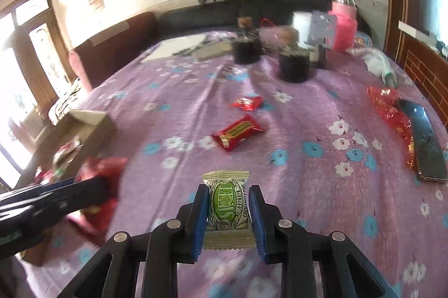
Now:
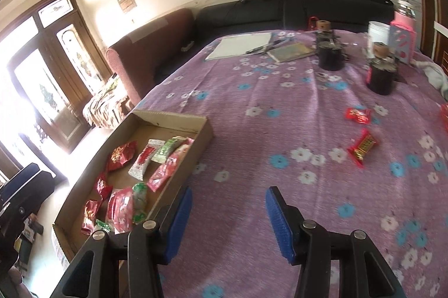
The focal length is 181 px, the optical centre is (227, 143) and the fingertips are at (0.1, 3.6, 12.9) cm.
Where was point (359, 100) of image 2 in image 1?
[255, 89]
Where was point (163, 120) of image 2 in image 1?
[85, 117]
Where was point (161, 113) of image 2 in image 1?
[83, 112]
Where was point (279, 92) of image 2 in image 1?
[178, 87]
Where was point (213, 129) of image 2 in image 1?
[117, 124]
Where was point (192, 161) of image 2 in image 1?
[89, 150]
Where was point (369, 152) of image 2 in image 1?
[247, 139]
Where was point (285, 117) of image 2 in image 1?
[174, 110]
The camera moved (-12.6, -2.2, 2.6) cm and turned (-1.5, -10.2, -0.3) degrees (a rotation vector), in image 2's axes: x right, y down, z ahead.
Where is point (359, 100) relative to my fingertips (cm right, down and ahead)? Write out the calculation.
Same point in image 1: (255, 89)
Lens distortion: too large to triangulate
Depth by eye ≈ 23.7 cm
Right of the camera ≈ 21.9 cm
Down from the camera ≈ -7.1 cm
From the fingertips = (right, down, depth) - fingertips = (21.9, -7.1, 23.7) - (0.1, 3.6, 12.9) = (21.8, -10.7, 10.8) cm
Between the fingers? no
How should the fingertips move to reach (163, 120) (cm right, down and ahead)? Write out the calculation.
Same point in image 1: (85, 117)
Lens distortion: too large to triangulate
Depth by eye ≈ 31.4 cm
Right of the camera ≈ -11.7 cm
Down from the camera ≈ -4.2 cm
From the fingertips = (right, down, depth) - fingertips = (-11.7, -4.2, 31.4) - (0.1, 3.6, 12.9) = (-11.8, -7.8, 18.5) cm
Between the fingers? no
